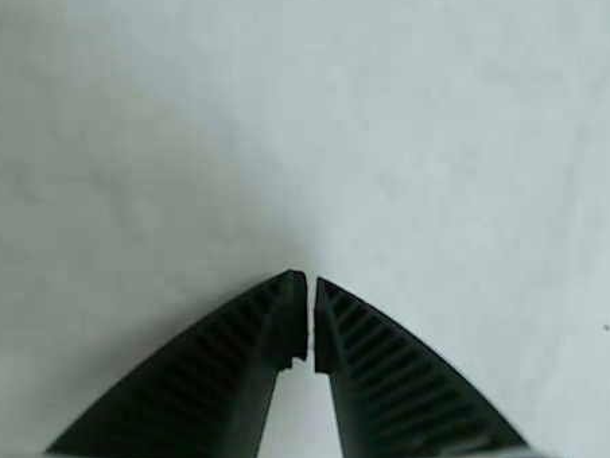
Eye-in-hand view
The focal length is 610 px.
Query: How far away does the point at (482, 288) sit from the point where this was shot?
Result: approx. 0.132 meters
Query: Tell me how far into the scene the point at (34, 74) sits, measured from the camera.
Result: approx. 0.120 meters
Query: How far would I have to move to get from the point at (482, 288) to the point at (449, 10) in a straight line?
Result: approx. 0.060 meters
Query: Range to the point at (276, 419)?
Result: approx. 0.131 meters
Query: Estimate the real-world distance between the point at (481, 352) and the point at (276, 419).
Result: approx. 0.047 meters
Query: What distance is there between the point at (34, 74) and the point at (94, 61)?
Result: approx. 0.012 meters
Query: Please report the distance between the lens and the point at (193, 233).
Result: approx. 0.126 meters
